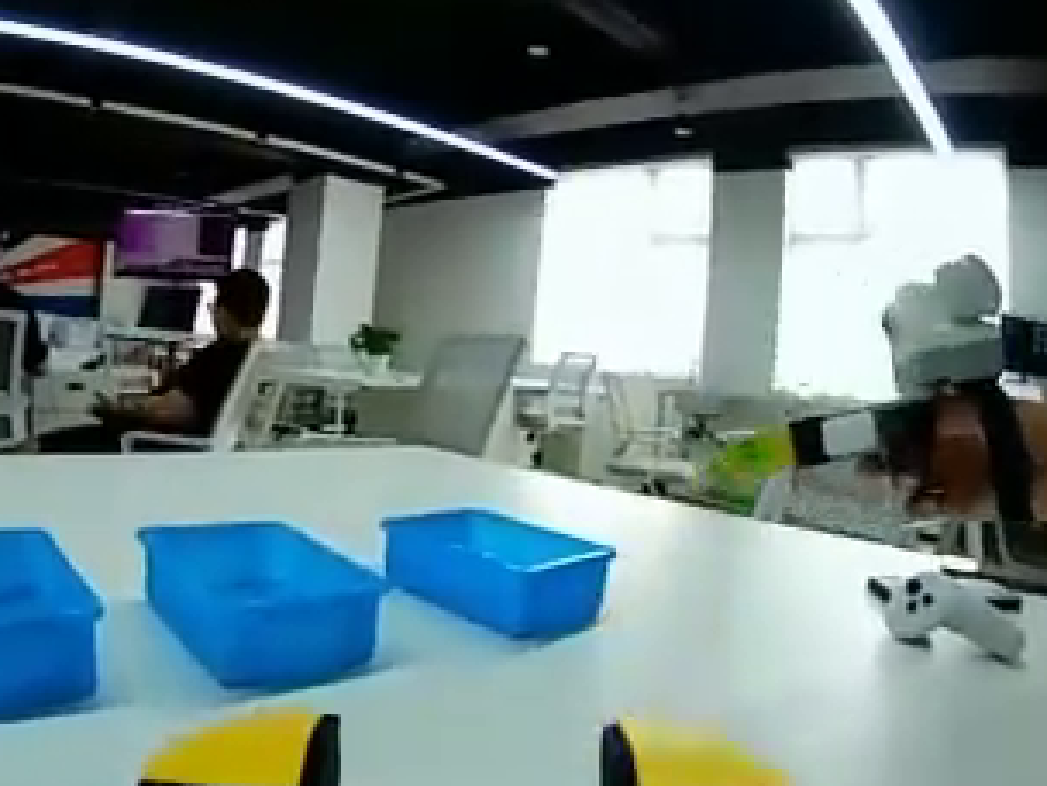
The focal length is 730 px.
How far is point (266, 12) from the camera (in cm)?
325.4
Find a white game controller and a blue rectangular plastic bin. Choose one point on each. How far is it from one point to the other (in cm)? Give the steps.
White game controller: at (935, 601), depth: about 48.7 cm
Blue rectangular plastic bin: at (501, 570), depth: about 52.2 cm
Difference across the image: about 36.2 cm
Depth difference = 52.2 - 48.7 = 3.5 cm
Straight-line distance = sqrt(difference across the image^2 + depth difference^2) = sqrt(36.2^2 + 3.5^2) = 36.4 cm
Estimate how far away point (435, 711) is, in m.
0.393
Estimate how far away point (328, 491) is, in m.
0.983
